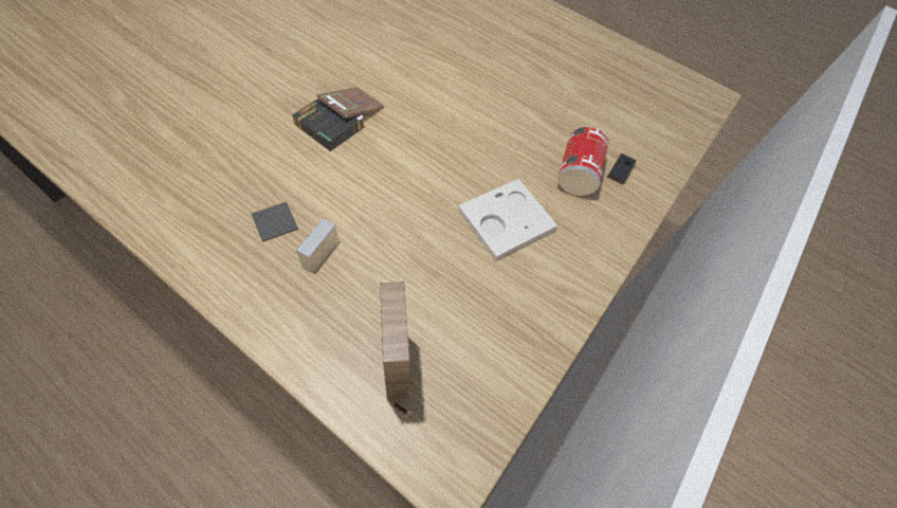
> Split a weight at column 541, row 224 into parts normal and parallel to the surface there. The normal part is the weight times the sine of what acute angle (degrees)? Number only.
90
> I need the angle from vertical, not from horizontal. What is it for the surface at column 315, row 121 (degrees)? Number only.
90
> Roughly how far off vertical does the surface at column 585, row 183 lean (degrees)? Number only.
0
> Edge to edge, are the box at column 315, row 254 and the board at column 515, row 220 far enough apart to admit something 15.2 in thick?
no
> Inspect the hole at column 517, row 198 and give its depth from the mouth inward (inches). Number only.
0.3
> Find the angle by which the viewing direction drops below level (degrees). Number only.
59
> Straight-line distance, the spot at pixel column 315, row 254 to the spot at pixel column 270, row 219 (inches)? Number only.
5.0
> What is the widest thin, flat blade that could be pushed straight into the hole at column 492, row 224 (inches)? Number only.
1.7
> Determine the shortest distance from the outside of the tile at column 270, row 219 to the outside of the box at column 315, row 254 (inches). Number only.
1.8
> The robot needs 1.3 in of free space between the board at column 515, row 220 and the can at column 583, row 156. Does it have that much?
yes
